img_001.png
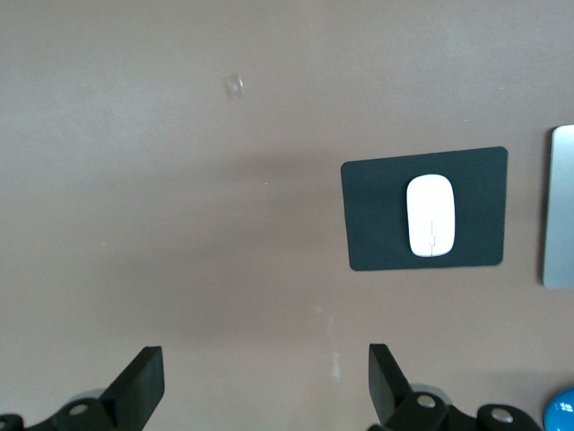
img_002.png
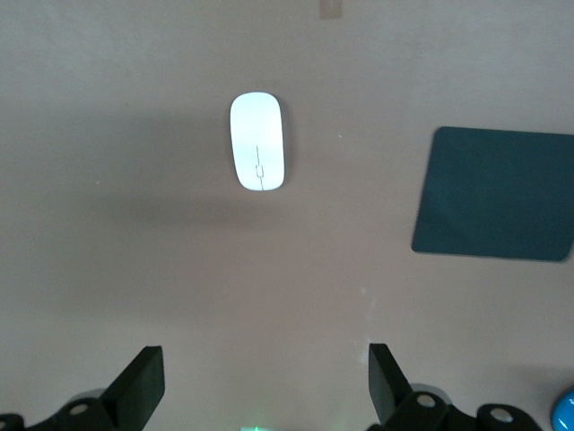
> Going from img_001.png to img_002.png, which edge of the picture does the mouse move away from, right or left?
right
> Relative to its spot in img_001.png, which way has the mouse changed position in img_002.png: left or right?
left
